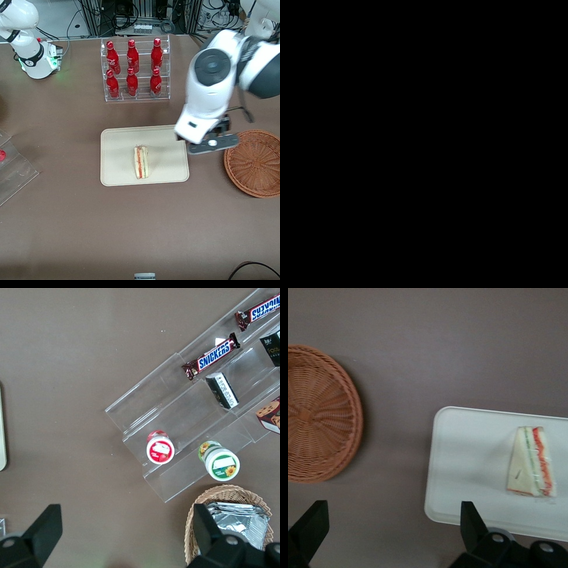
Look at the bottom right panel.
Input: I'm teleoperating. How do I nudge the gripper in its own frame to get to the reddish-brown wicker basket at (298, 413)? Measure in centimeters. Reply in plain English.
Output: Roughly 24.8 cm to the left, 3.4 cm up and 36.3 cm forward.
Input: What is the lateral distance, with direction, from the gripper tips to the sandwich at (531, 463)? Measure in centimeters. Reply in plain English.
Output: Looks like 25.3 cm to the right.
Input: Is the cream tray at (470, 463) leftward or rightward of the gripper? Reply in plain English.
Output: Right, judging by the image.
